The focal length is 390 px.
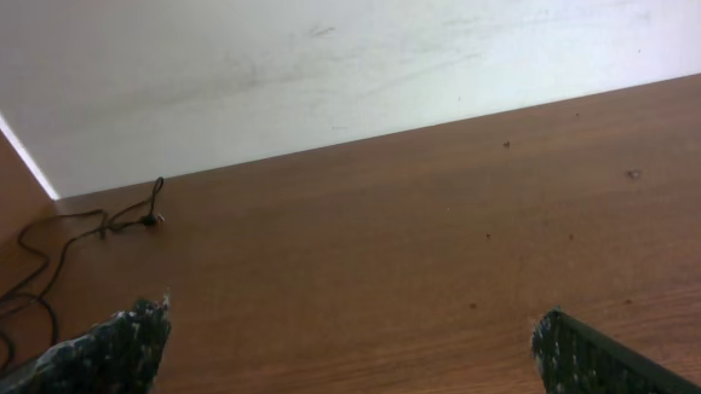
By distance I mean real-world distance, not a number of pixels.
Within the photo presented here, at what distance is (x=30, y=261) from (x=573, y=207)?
2.136 ft

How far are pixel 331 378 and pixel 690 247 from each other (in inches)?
11.81

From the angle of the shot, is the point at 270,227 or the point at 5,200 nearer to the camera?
the point at 270,227

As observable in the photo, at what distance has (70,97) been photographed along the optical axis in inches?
23.64

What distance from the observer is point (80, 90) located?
0.595 m

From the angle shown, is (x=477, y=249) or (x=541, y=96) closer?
(x=477, y=249)

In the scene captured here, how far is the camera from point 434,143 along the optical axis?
56.2 centimetres

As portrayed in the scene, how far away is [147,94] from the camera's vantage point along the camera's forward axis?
598 mm

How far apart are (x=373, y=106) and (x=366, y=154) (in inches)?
3.23

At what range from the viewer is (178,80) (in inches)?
23.09

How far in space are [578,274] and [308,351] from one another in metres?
0.220

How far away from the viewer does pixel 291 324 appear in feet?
1.083

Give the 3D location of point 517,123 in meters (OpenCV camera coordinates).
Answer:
(0.241, -0.106, 0.558)

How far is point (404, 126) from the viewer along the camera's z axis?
24.46 inches

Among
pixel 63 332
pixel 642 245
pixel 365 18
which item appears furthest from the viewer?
pixel 365 18

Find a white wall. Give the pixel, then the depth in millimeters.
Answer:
(334,68), 576 millimeters

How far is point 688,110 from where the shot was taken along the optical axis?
19.19 inches

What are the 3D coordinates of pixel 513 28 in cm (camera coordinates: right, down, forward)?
(23.1, -23.9, 54.4)
